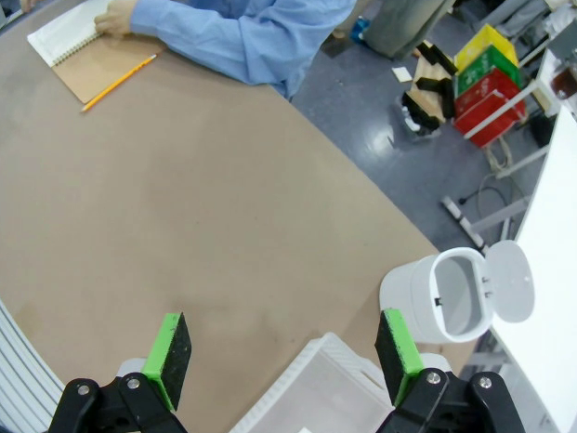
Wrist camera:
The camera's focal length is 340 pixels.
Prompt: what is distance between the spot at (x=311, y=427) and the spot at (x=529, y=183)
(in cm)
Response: roughly 257.6 cm

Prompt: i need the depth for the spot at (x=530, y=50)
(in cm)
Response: Its depth is about 249.7 cm.

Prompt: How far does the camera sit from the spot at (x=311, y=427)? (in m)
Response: The camera is 0.439 m from the spot at (x=311, y=427).

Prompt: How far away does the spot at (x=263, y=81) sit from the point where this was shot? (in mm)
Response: It's about 590 mm away.

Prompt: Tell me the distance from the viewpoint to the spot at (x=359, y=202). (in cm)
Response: 57.7 cm, roughly.

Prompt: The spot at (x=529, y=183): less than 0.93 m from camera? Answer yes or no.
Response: no

